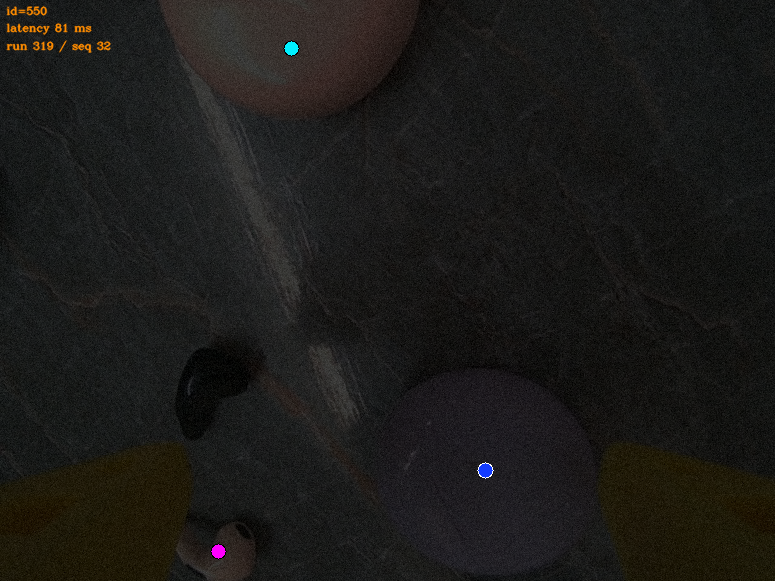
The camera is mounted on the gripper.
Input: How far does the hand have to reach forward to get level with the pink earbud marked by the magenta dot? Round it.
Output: Projected onto the approach axis, the distance from the fingertips to the pink earbud marked by the magenta dot comes to 2 centimeters.
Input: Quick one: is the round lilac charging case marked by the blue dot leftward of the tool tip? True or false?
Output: False.
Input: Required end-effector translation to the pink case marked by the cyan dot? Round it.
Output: The TCP reaches the pink case marked by the cyan dot after a tool-frame translation of 2 centimeters left, 7 centimeters up and 3 centimeters forward.
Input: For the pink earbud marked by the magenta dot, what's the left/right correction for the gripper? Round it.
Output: The arm's lateral step to align the jaws with the pink earbud marked by the magenta dot is 5 centimeters left.
